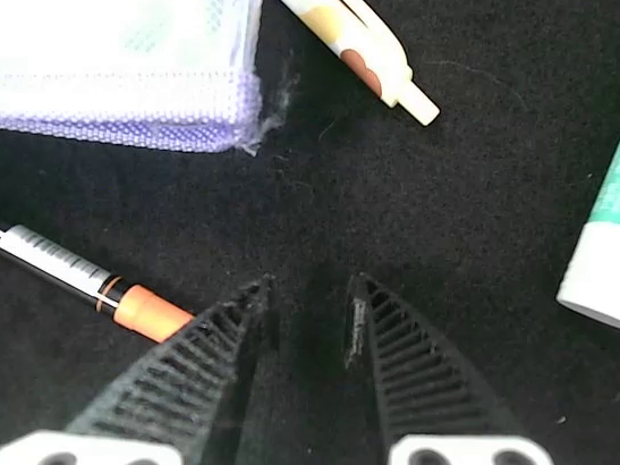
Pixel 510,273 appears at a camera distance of 142 millimeters.
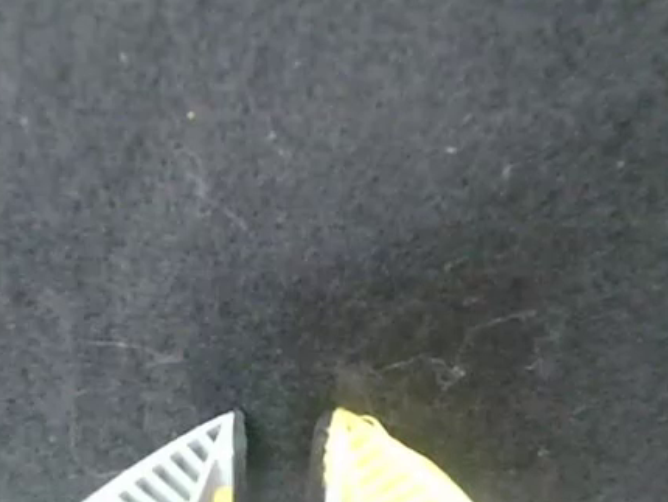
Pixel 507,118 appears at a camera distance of 113 millimeters.
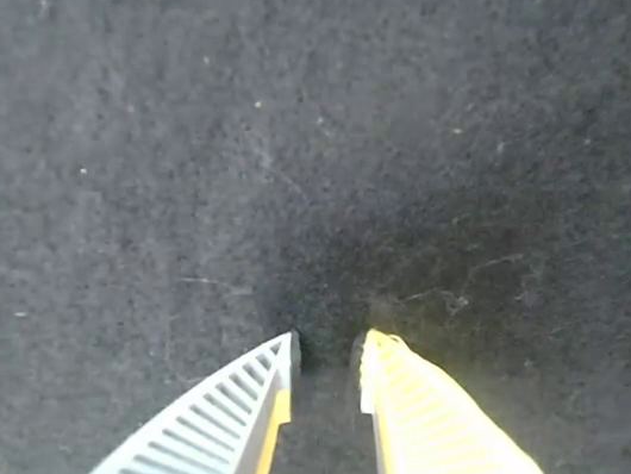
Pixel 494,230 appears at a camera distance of 121 millimeters.
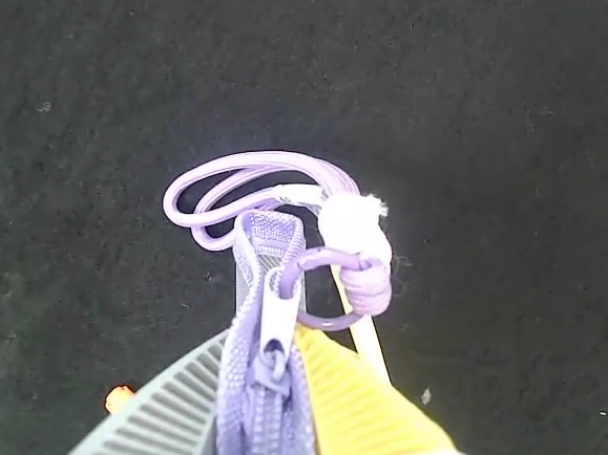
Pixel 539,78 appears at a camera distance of 210 millimeters.
